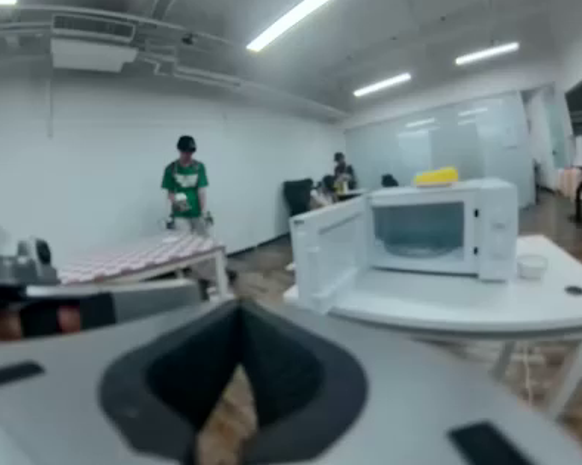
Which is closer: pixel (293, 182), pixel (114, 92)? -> Pixel (114, 92).
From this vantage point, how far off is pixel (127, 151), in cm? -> 225 centimeters.
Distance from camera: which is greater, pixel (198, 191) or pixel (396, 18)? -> Pixel (396, 18).
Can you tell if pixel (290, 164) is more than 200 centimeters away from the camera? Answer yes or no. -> Yes.
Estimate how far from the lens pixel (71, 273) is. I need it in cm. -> 85 centimeters.
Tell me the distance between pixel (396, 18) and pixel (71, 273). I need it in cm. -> 555 centimeters.
